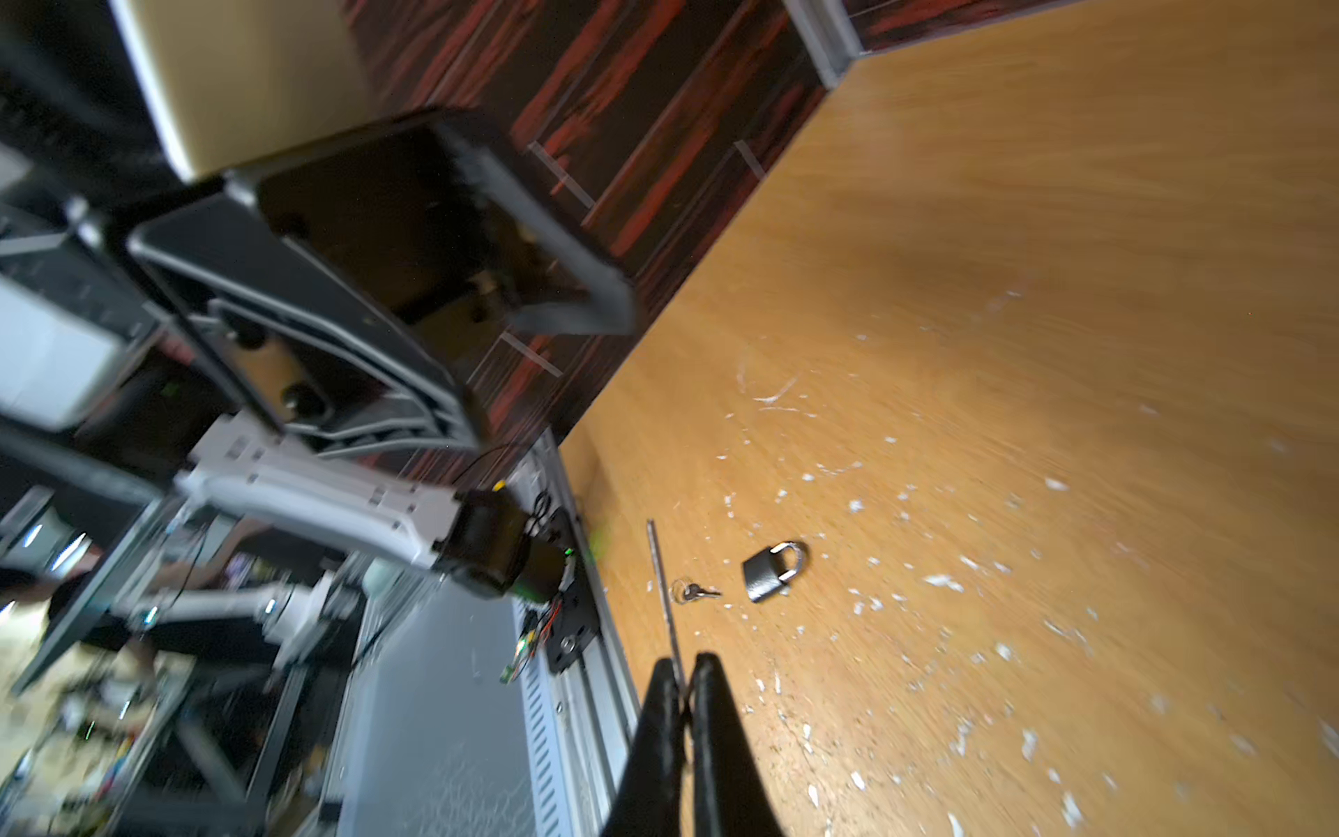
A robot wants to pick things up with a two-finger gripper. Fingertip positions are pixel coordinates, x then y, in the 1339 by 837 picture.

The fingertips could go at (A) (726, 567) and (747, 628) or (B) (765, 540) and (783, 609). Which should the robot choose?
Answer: B

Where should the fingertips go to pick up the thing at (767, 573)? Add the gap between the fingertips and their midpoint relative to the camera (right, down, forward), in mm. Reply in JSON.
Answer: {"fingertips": [[766, 541], [787, 604]], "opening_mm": 52, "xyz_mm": [70, 113, 358]}

